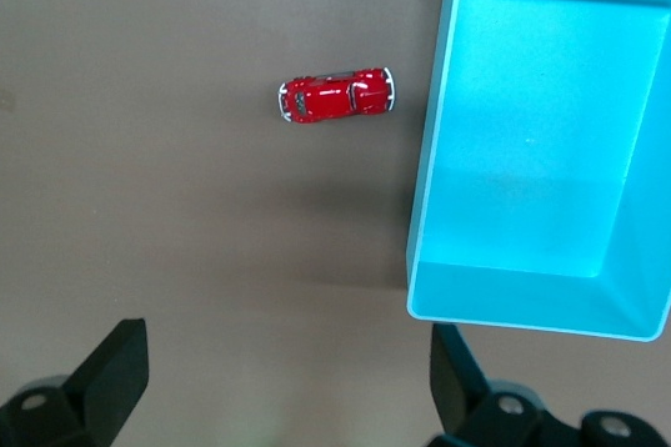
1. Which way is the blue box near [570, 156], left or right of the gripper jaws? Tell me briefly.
For the blue box, it's right.
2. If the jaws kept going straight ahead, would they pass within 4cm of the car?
No.
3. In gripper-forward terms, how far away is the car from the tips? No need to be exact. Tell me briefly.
32cm or so.
